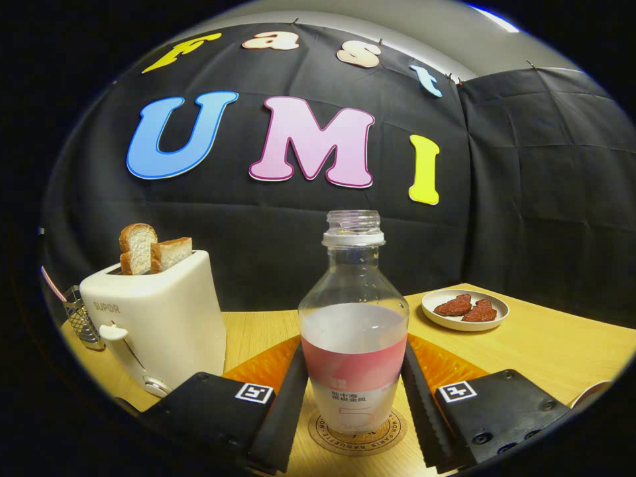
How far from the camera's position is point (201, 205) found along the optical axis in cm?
43.2

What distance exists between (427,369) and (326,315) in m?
0.062

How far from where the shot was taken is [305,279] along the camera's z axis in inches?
20.79

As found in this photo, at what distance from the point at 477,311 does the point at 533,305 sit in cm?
22.7

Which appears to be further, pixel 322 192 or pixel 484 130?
pixel 484 130

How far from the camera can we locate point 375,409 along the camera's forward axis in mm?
92

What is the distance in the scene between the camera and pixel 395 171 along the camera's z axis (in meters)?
0.615

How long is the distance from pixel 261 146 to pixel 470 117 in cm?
113.8

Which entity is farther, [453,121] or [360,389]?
[453,121]

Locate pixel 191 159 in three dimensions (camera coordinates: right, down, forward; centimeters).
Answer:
(-30.6, -20.9, 41.2)

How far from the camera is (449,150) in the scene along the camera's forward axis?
73.1 centimetres

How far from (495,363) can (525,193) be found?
2.864 ft

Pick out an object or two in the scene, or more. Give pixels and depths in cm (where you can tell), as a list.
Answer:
- round cork coaster (328, 434)
- wooden table (551, 344)
- clear plastic bottle (353, 311)
- wire holder (82, 323)
- white toaster (157, 320)
- small white plate (465, 309): 35.2 cm

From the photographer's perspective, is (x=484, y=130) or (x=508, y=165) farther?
(x=484, y=130)

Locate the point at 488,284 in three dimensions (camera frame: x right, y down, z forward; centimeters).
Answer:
(74.6, 23.4, 72.6)

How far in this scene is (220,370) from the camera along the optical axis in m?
0.195

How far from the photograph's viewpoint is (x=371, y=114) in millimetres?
573

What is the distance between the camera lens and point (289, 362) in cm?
10.1
